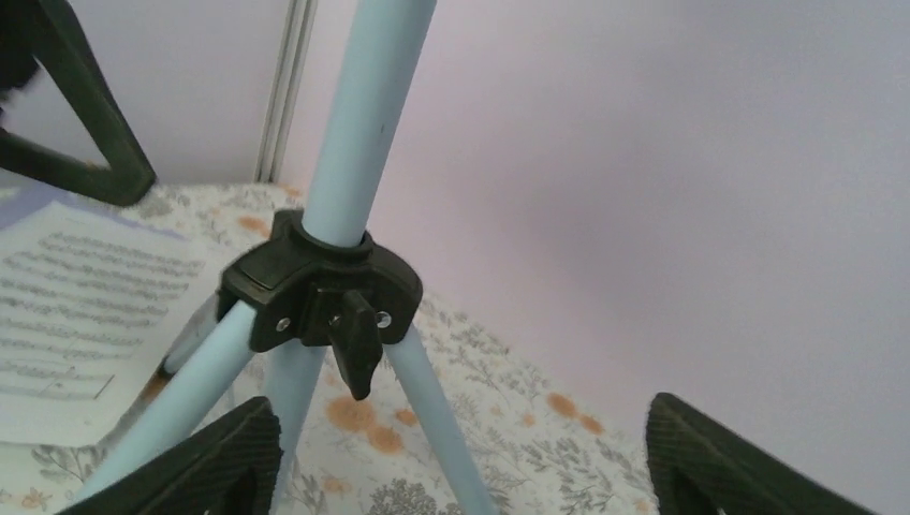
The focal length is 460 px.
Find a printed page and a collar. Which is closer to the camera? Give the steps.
Printed page: pixel (75, 323), depth ~ 40.2 cm
Collar: pixel (323, 295), depth ~ 12.9 cm
Depths: 12.9 < 40.2
Answer: collar
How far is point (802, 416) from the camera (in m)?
0.454
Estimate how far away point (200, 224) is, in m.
0.611
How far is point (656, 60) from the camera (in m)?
0.477
